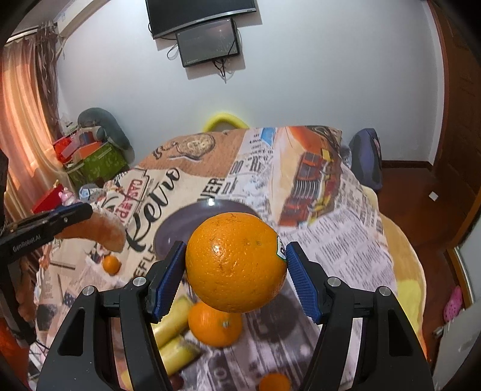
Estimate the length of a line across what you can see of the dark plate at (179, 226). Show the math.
Physical span ~ 18.2 cm
Edge pixels: (153, 242), (240, 203)
Span in the image = sqrt((240 - 153)**2 + (242 - 203)**2) = 95 px
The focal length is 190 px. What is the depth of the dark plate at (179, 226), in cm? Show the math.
Depth = focal length * physical span / span in the image = 190 * 18.2 / 95 = 36.4 cm
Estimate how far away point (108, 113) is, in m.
1.199
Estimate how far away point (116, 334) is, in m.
0.177
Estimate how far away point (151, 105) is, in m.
1.232
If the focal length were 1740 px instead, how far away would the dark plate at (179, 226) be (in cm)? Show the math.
Depth = focal length * physical span / span in the image = 1740 * 18.2 / 95 = 333.3 cm
